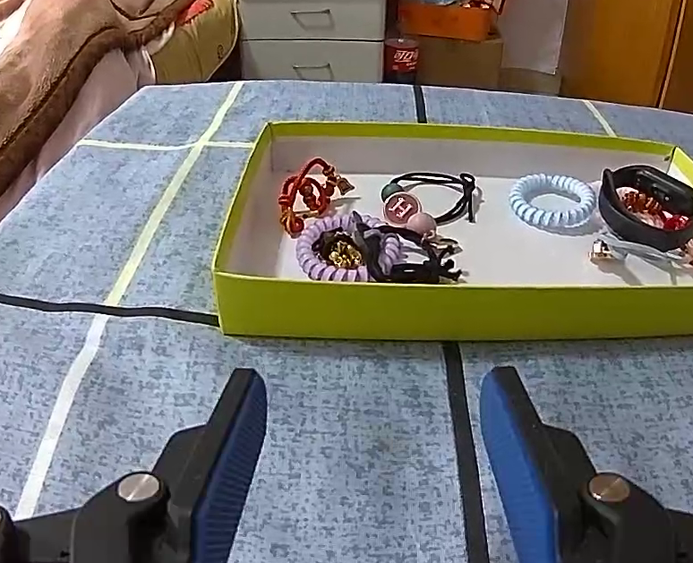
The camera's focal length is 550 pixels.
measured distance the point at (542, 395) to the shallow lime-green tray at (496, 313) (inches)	1.5
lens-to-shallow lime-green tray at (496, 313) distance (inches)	8.6
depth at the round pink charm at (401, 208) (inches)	11.5
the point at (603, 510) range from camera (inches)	2.8
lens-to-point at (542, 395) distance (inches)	8.2
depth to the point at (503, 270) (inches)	10.5
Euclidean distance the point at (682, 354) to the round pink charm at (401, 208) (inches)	6.4
